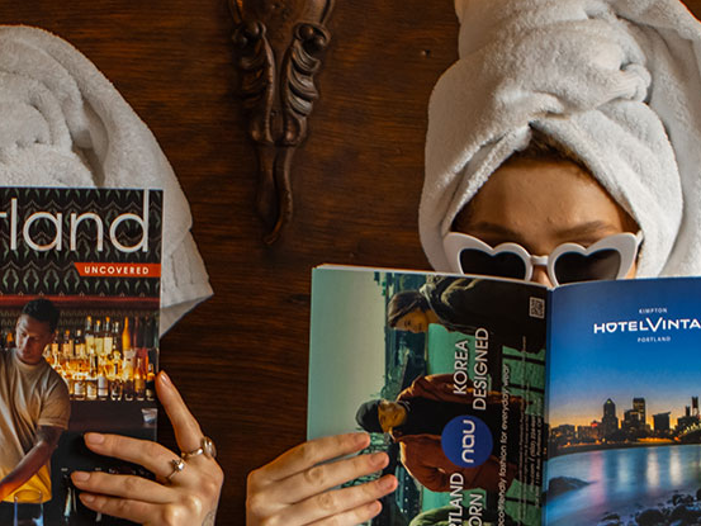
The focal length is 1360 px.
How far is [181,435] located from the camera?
4.08 ft

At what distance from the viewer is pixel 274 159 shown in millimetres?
1821

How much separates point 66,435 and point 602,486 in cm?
49

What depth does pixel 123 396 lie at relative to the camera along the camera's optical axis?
4.07 ft

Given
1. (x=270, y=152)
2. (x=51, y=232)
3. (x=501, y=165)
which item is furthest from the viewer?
(x=270, y=152)

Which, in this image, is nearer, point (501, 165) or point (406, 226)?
point (501, 165)

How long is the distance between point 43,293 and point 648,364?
55 cm

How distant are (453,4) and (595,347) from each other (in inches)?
28.0

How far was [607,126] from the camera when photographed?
4.90 feet

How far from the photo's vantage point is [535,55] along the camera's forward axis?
1529 mm

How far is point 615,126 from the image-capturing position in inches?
59.1

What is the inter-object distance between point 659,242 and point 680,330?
9.6 inches

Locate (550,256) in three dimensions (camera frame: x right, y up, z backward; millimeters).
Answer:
(196, 4, -1382)

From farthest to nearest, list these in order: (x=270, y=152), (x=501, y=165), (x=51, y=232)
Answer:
1. (x=270, y=152)
2. (x=501, y=165)
3. (x=51, y=232)

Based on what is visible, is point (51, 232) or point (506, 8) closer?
point (51, 232)

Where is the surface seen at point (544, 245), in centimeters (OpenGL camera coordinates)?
(20, 2, -144)

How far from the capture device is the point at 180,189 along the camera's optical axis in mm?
1770

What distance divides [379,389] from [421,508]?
0.40 ft

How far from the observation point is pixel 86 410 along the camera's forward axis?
1235 millimetres

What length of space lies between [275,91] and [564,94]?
17.8 inches

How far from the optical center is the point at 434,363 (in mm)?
1267

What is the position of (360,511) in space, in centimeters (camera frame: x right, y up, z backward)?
(1, -23, -124)

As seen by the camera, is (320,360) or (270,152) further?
(270,152)
